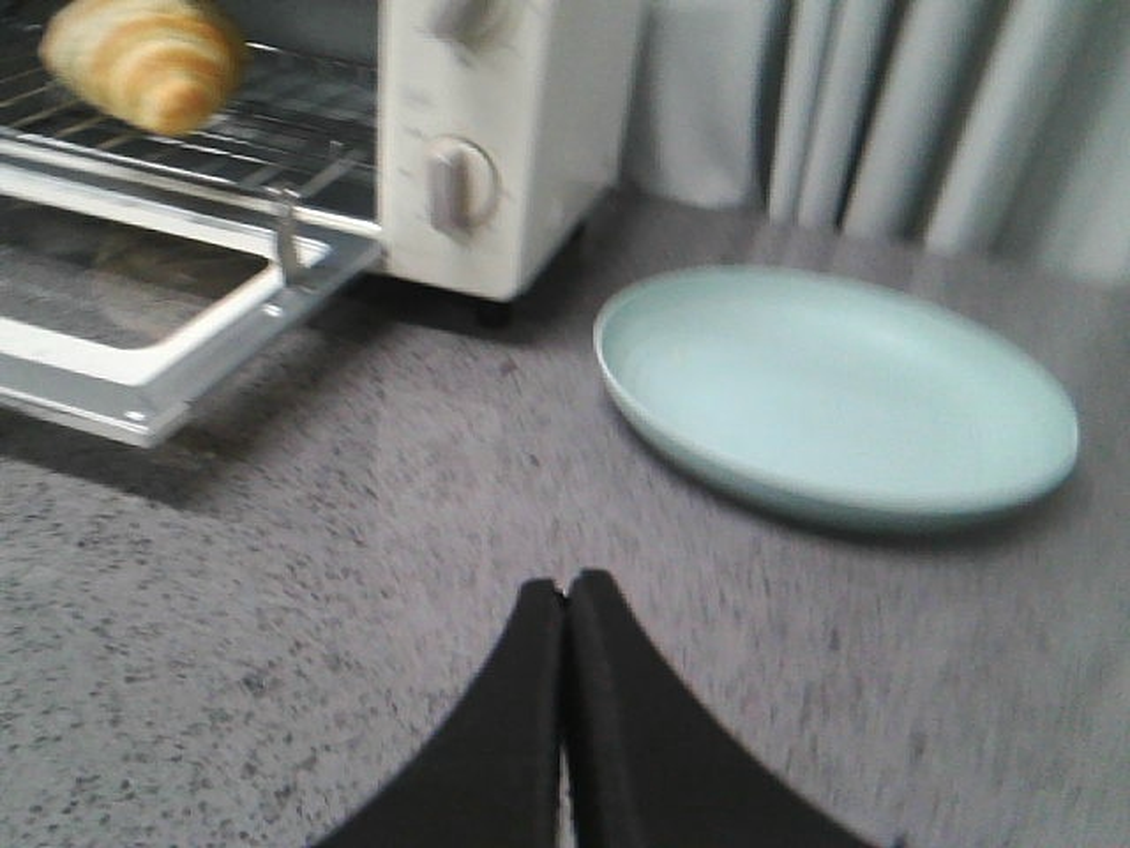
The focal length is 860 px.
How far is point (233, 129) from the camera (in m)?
0.547
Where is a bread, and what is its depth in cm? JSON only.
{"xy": [159, 62], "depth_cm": 37.9}
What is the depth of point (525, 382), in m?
0.386
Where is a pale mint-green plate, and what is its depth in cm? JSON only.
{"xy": [837, 401], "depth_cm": 39.1}
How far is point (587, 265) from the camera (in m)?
0.516
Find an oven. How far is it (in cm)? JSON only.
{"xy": [429, 142], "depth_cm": 37.4}
